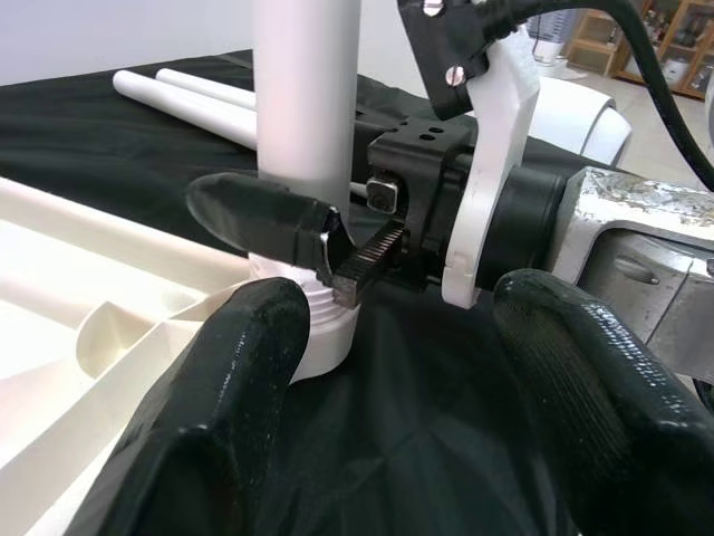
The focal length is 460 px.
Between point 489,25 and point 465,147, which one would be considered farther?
point 465,147

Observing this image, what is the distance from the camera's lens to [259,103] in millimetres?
153

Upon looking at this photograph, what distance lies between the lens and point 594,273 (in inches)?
5.01

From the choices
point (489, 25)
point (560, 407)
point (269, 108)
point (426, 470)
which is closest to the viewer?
point (560, 407)

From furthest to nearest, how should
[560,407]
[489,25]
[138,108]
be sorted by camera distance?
1. [138,108]
2. [489,25]
3. [560,407]

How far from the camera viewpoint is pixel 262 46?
14.4 centimetres

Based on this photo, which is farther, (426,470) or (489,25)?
(426,470)

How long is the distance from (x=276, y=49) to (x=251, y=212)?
2.01 inches

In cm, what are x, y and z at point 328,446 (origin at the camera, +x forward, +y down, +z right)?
(20.6, 8.0, -1.5)

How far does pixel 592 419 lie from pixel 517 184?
0.091 meters

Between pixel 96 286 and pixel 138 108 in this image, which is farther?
pixel 138 108

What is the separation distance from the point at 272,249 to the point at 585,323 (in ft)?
0.325

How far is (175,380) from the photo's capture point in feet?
0.203

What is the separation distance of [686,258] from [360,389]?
0.510 ft

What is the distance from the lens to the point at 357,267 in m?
0.142

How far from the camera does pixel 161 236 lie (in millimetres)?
235

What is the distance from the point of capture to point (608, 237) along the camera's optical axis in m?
0.121

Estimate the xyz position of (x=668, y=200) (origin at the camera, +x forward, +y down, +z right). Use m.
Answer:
(0.123, -0.018, 0.082)

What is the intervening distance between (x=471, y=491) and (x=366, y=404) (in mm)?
60

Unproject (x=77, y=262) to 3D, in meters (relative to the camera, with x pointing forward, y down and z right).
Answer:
(0.245, -0.003, -0.154)

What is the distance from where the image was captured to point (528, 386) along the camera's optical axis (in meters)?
0.085

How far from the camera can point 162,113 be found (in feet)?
1.526
